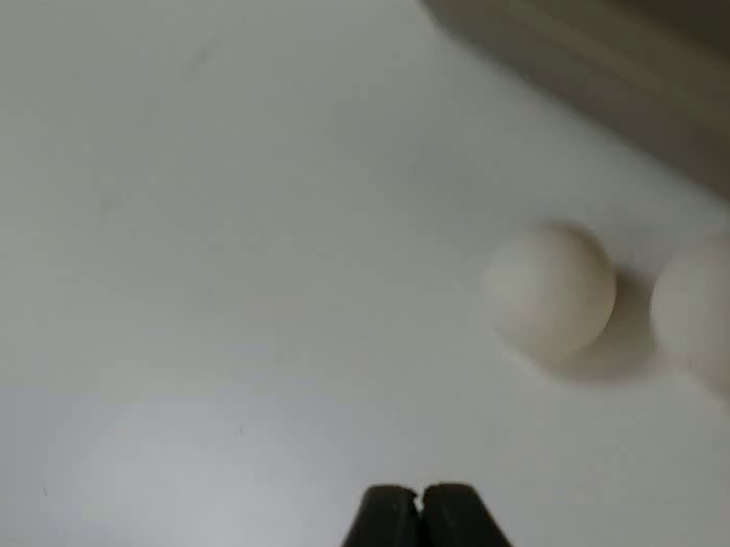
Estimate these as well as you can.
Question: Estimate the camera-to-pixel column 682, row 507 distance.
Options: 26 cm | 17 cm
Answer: 26 cm

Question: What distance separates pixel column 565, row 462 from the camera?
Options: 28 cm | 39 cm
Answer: 28 cm

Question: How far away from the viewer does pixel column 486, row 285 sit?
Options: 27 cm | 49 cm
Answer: 27 cm

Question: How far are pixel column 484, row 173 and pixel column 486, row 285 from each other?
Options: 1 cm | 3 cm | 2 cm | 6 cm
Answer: 6 cm

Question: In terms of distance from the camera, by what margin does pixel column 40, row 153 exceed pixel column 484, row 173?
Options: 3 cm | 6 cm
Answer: 6 cm

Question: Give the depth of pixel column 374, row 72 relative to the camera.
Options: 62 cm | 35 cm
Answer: 35 cm

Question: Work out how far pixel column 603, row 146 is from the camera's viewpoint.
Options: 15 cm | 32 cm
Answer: 32 cm

